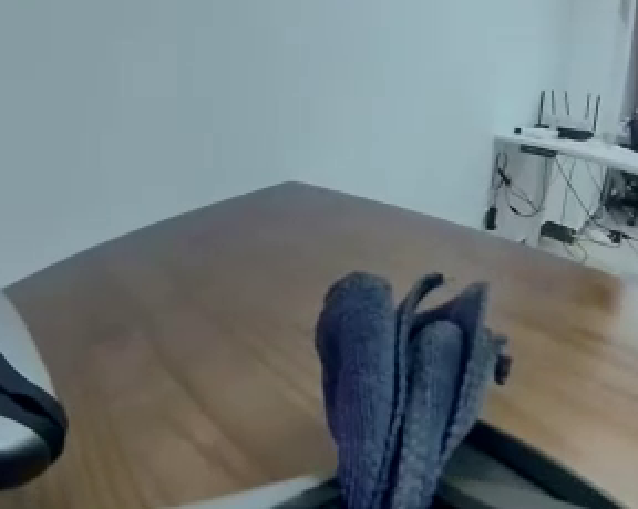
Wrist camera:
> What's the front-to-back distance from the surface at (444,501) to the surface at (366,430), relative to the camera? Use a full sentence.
The surface at (366,430) sits deeper in the scene than the surface at (444,501), by 2.1 centimeters.
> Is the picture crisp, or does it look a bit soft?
It looks a bit soft, with little fine detail in the background.
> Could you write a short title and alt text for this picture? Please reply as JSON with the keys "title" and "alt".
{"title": "Cloth Held Over a Wooden Table", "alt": "A bunched blue-grey cloth at the gripper in front of a brown wooden tabletop, with a pale wall and a white desk with cables in the background."}
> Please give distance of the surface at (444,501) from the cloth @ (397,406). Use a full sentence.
The cloth @ (397,406) lies at a distance from the surface at (444,501) of about 3.1 centimeters.
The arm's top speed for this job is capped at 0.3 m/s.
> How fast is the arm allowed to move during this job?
The arm may move at up to 0.3 m/s.
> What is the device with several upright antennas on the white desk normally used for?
It looks like a wireless router, which is normally used to provide a Wi-Fi network.
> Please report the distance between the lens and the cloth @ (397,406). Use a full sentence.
The cloth @ (397,406) is at a depth of 9.3 centimeters.
